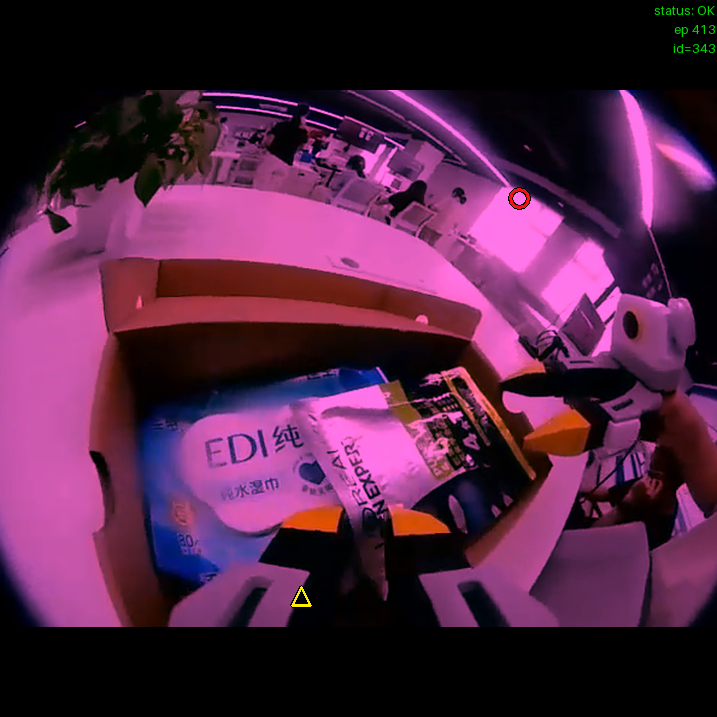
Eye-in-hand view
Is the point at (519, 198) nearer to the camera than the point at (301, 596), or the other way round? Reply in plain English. The point at (301, 596), it seems.
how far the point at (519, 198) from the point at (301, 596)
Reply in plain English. Estimated: 5.79 meters.
